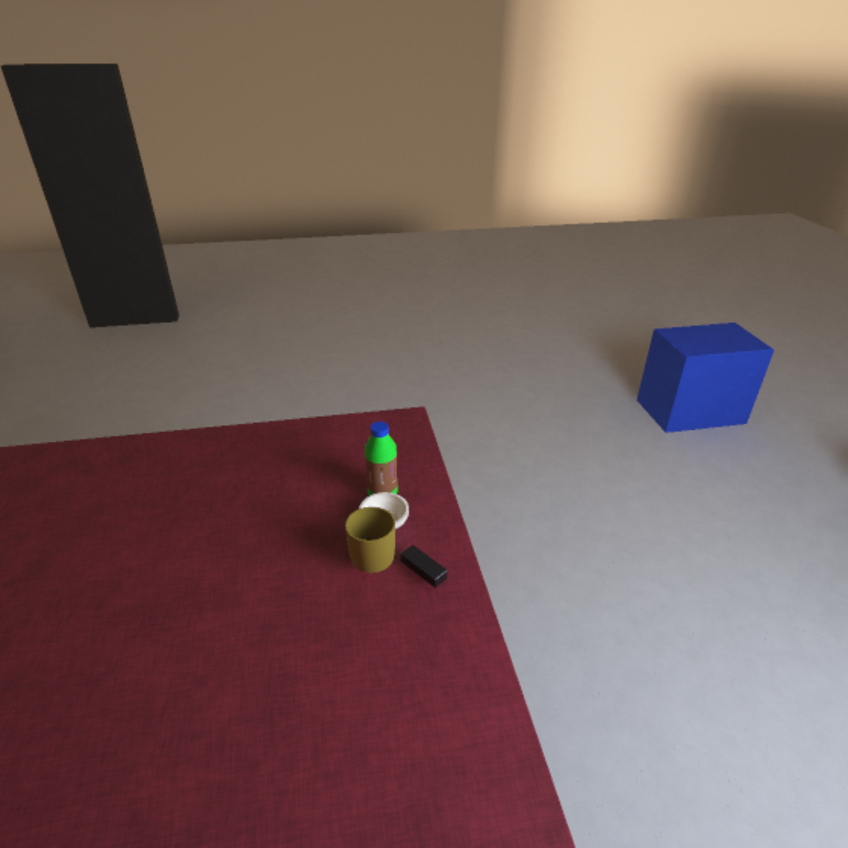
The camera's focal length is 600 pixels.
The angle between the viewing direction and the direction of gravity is 56 degrees.
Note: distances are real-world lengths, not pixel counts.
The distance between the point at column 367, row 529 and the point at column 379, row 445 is 14.2 centimeters.
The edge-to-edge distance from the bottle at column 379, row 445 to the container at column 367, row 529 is 9.7 centimeters.
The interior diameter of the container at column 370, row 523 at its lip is 7.3 centimeters.
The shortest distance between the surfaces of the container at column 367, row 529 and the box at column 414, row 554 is 1.1 centimeters.
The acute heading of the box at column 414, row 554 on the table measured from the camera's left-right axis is 45 degrees.
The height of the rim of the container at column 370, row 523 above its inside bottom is 6.5 centimeters.
